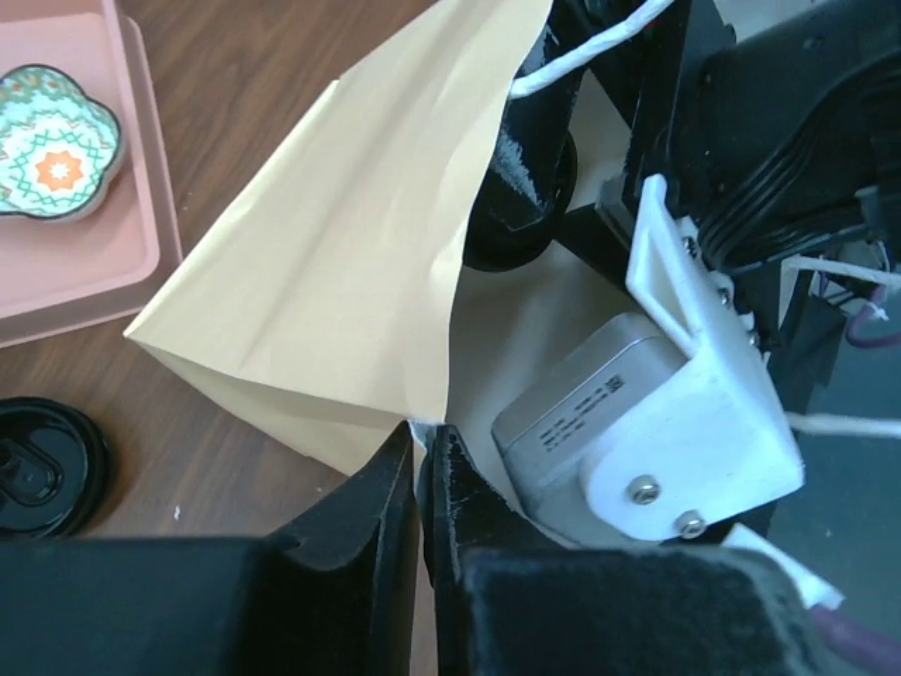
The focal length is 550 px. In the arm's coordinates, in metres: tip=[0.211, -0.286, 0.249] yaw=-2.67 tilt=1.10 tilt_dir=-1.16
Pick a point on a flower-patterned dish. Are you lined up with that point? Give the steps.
Flower-patterned dish: pixel (61, 137)
Where the gripper would land if lowered straight down: (397, 463)
Gap right in the image ≈ -0.227 m
Gap up in the image ≈ 0.204 m
Image right, in the arm's axes = (cos(yaw), sin(yaw)) = (cos(-2.67), sin(-2.67)) = (-0.891, -0.454)
Image up, in the arm's axes = (-sin(yaw), cos(yaw)) = (0.454, -0.891)
Move = gap right × image right + gap up × image up = -0.227 × (-0.891, -0.454) + 0.204 × (0.454, -0.891) = (0.295, -0.079) m
Goal = tip + move = (0.211, -0.286) + (0.295, -0.079) = (0.506, -0.365) m
Distance to move = √(0.295² + (-0.079)²) = 0.305 m
Lined up (within 0.02 m)? 0.305 ≥ 0.02, so no
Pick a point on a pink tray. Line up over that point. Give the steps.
Pink tray: pixel (71, 275)
Where the gripper would land if lowered straight down: (397, 463)
Gap right in the image ≈ -0.215 m
Gap up in the image ≈ 0.115 m
Image right, in the arm's axes = (cos(yaw), sin(yaw)) = (cos(-2.67), sin(-2.67)) = (-0.891, -0.454)
Image up, in the arm's axes = (-sin(yaw), cos(yaw)) = (0.454, -0.891)
Move = gap right × image right + gap up × image up = -0.215 × (-0.891, -0.454) + 0.115 × (0.454, -0.891) = (0.244, -0.005) m
Goal = tip + move = (0.211, -0.286) + (0.244, -0.005) = (0.455, -0.291) m
Distance to move = √(0.244² + (-0.005)²) = 0.244 m
Lined up already (within 0.02 m)? 0.244 ≥ 0.02, so no
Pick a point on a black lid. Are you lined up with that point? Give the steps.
Black lid: pixel (54, 454)
Where the gripper would land if lowered straight down: (397, 463)
Gap right in the image ≈ -0.207 m
Gap up in the image ≈ 0.002 m
Image right, in the arm's axes = (cos(yaw), sin(yaw)) = (cos(-2.67), sin(-2.67)) = (-0.891, -0.454)
Image up, in the arm's axes = (-sin(yaw), cos(yaw)) = (0.454, -0.891)
Move = gap right × image right + gap up × image up = -0.207 × (-0.891, -0.454) + 0.002 × (0.454, -0.891) = (0.185, 0.092) m
Goal = tip + move = (0.211, -0.286) + (0.185, 0.092) = (0.396, -0.194) m
Distance to move = √(0.185² + 0.092²) = 0.207 m
Lined up (within 0.02 m)? 0.207 ≥ 0.02, so no
